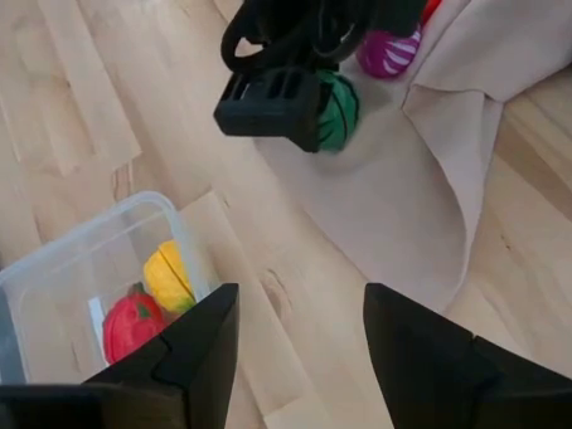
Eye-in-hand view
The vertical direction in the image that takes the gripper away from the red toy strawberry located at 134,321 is up.
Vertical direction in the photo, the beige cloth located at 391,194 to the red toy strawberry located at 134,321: down.
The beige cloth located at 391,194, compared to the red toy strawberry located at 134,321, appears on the right side in the image.
